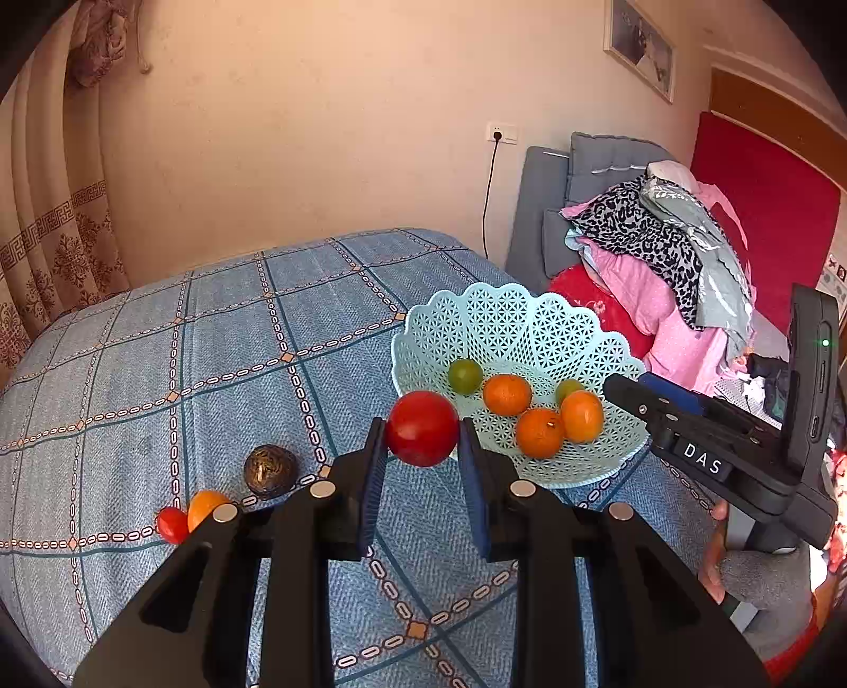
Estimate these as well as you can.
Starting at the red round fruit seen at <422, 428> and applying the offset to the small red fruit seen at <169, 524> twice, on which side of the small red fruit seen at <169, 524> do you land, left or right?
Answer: left
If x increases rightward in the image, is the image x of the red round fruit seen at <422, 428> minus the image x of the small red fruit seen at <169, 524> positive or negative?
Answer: positive
